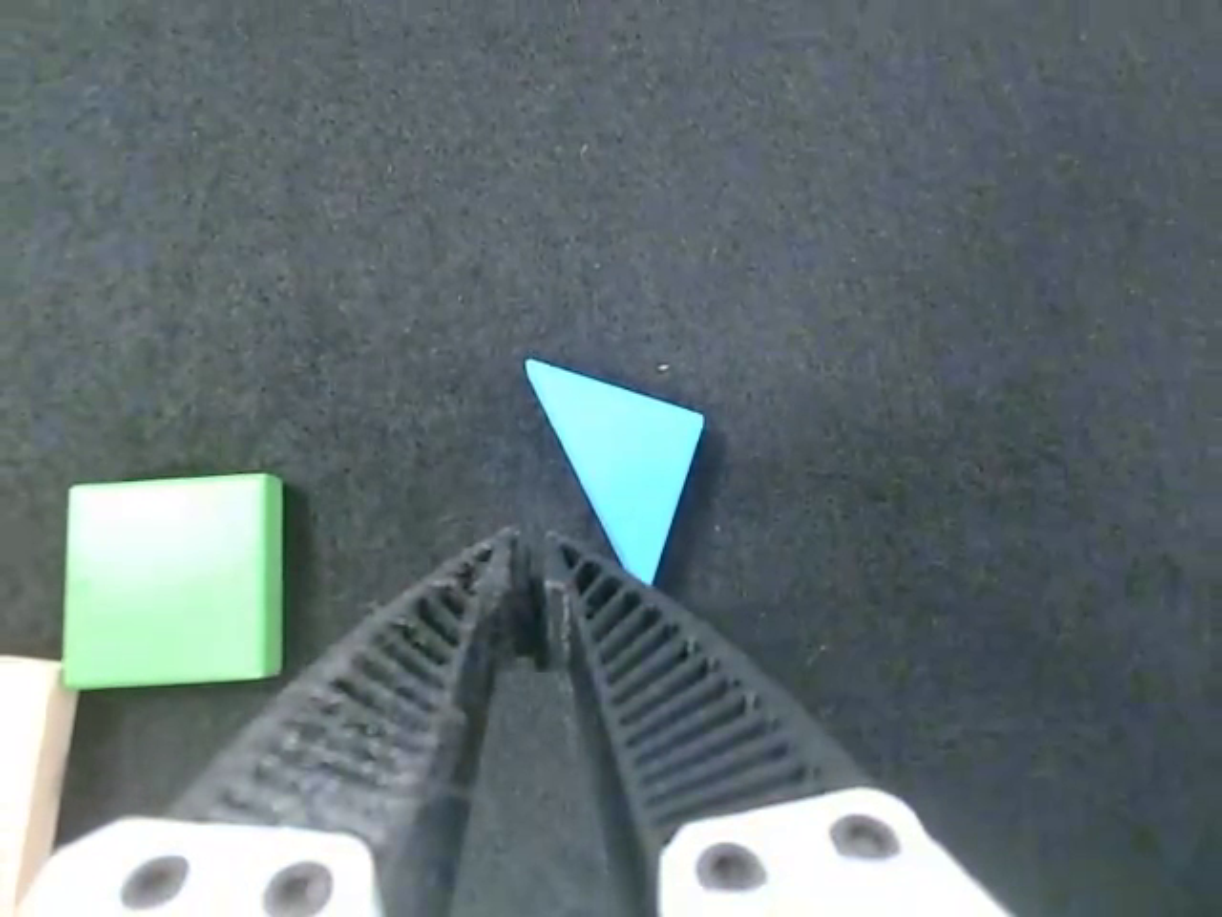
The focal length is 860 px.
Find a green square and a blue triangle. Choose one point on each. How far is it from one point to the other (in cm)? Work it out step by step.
Green square: pixel (176, 562), depth ≈ 15.3 cm
Blue triangle: pixel (631, 444), depth ≈ 15.4 cm
Difference across the image ≈ 8.3 cm
Depth difference = 15.4 - 15.3 = 0.1 cm
Straight-line distance = √(difference across the image² + depth difference²) = √(8.3² + 0.1²) = 8.3 cm
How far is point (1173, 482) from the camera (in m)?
0.160
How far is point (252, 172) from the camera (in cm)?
17.3
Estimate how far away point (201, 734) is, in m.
0.156
